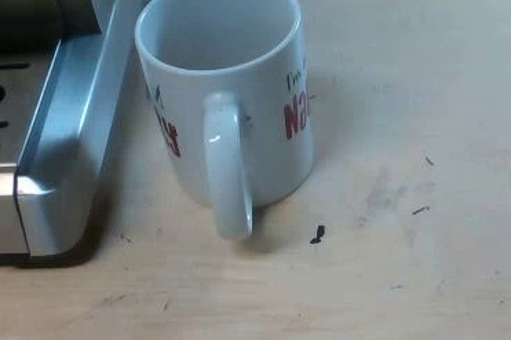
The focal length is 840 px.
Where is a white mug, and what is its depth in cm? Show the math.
Location: (225, 88)
Opposite edges: (157, 122), (306, 87)
Span in pixels = √((306 - 157)² + (122 - 87)²) = 153 px
True span ≈ 7.8 cm
Distance from the camera = focal length · true span / span in pixels = 840 · 7.8 / 153 = 42.8 cm
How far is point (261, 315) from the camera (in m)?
0.411
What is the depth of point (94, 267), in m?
0.441
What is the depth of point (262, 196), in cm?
44.9
